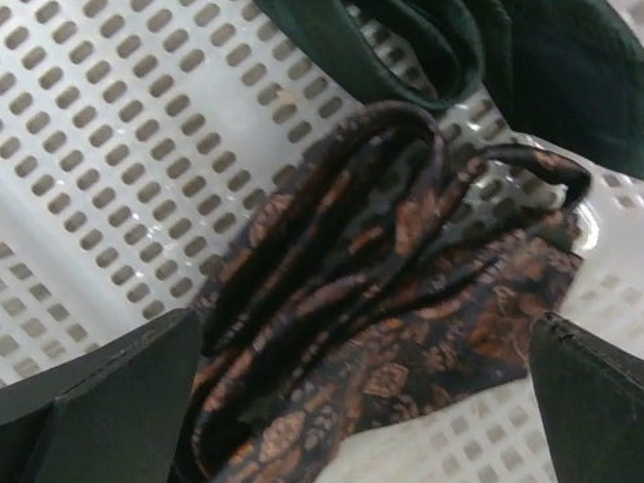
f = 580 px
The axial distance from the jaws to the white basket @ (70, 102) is 11 cm.
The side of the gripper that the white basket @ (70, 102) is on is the left.
